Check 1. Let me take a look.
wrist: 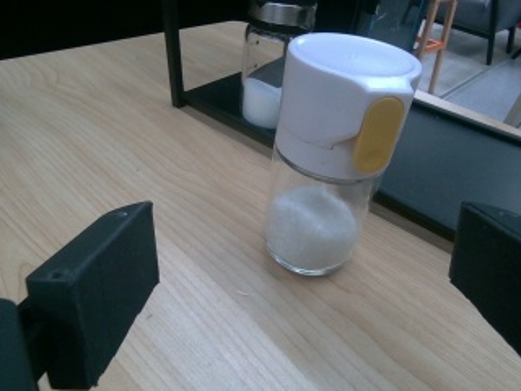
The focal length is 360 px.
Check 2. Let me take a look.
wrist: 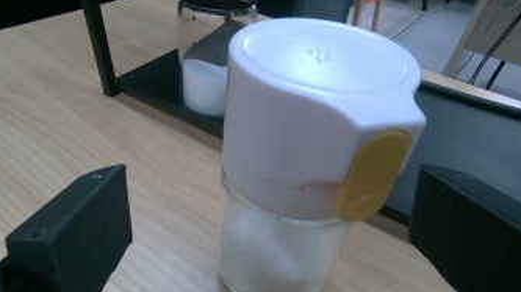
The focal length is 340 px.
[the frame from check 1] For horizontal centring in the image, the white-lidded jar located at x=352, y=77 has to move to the left.
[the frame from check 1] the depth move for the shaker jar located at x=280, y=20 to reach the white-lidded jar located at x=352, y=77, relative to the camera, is closer
